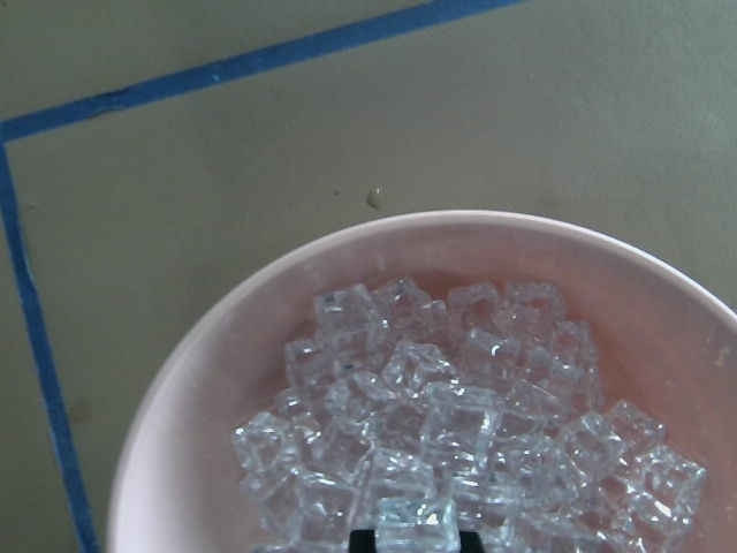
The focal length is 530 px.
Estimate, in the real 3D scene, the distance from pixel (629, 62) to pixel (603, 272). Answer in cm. 12
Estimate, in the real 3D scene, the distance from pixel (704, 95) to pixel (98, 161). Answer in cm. 27
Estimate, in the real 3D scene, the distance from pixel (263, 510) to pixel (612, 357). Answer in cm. 14
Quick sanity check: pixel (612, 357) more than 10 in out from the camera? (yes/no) no
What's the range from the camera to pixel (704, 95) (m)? 0.23
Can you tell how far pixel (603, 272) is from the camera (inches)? 6
